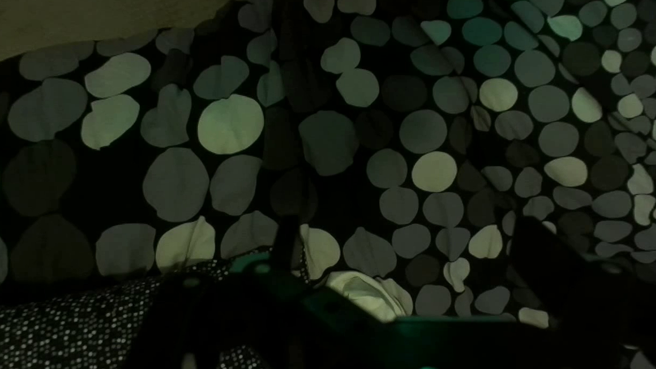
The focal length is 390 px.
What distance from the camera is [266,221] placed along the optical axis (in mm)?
531

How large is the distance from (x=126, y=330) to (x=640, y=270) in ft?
2.28

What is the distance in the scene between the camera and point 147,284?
504 millimetres

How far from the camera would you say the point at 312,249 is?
53.4 centimetres

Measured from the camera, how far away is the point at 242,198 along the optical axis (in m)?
0.53

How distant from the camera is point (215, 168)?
0.54 meters

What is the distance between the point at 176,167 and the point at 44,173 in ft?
0.62

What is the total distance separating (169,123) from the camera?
54.4 cm

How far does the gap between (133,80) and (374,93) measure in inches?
13.39

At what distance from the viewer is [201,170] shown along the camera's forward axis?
538mm

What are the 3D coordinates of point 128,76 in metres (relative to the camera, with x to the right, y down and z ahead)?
(-0.281, -0.152, 0.557)

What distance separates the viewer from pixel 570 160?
0.56 meters

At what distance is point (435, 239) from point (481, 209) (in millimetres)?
79

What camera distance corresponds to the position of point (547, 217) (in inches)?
22.27

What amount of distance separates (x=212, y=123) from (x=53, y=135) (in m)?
0.22

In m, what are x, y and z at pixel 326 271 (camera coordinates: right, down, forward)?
(-0.002, 0.122, 0.550)

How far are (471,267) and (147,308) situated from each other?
42.8cm

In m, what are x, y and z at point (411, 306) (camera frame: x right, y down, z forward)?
(0.115, 0.170, 0.543)
